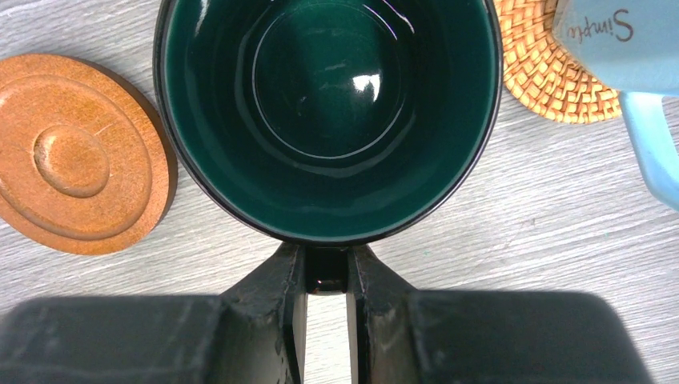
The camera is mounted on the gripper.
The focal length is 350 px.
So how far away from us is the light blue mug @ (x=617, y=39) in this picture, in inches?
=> 4.4 inches
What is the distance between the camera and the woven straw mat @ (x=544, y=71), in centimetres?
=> 17.0 centimetres
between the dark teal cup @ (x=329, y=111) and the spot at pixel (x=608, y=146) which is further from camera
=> the spot at pixel (x=608, y=146)
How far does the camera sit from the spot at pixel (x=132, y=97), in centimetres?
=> 17.2 centimetres
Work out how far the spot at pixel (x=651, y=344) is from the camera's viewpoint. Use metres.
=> 0.229 metres
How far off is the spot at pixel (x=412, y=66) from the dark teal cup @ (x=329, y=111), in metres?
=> 0.038 metres
